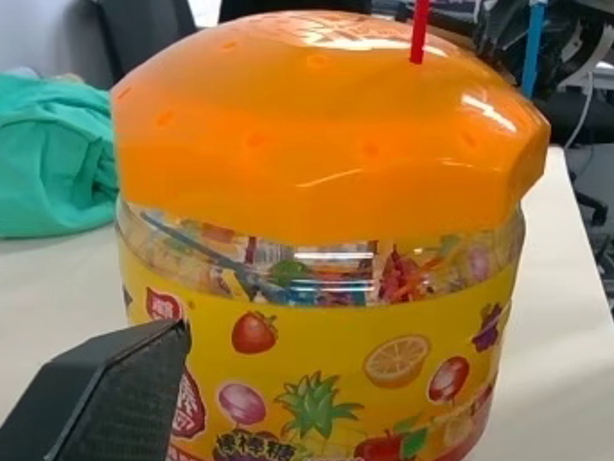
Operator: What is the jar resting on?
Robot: A pale tabletop
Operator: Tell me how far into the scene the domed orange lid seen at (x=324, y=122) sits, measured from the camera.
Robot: 15.9 cm
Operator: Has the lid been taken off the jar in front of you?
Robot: No, it's still on.
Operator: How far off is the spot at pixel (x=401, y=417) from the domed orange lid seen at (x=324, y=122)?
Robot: 8.0 cm
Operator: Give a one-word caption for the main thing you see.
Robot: Candy
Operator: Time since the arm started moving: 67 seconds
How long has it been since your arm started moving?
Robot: It has been 67 seconds since the arm started moving.
